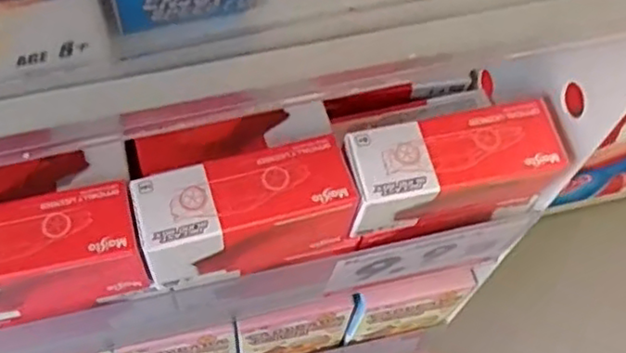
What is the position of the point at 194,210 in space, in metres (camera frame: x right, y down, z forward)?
(-0.047, 0.013, 0.252)

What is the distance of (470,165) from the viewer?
27.3 centimetres

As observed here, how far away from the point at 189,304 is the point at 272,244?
0.205 feet

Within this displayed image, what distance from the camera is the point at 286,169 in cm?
26.4

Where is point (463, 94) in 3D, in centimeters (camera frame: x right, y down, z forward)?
(7.5, -4.1, 34.8)

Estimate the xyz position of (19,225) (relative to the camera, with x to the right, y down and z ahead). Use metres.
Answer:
(-0.113, 0.019, 0.243)

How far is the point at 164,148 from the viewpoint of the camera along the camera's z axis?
283 millimetres

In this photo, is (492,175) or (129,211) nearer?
(129,211)

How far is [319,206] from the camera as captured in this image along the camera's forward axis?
0.260 metres

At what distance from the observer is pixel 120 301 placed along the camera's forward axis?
0.276 m

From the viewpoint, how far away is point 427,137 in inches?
10.82

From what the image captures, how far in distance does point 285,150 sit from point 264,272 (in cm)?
6.0

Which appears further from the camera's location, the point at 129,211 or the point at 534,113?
the point at 534,113

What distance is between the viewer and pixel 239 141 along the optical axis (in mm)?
291

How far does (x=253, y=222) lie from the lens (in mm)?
253

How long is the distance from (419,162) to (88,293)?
0.146 metres

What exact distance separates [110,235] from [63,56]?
0.103 meters

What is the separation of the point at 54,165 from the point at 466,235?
0.192 metres

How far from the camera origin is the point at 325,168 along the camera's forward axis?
0.868 feet

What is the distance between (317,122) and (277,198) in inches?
2.27
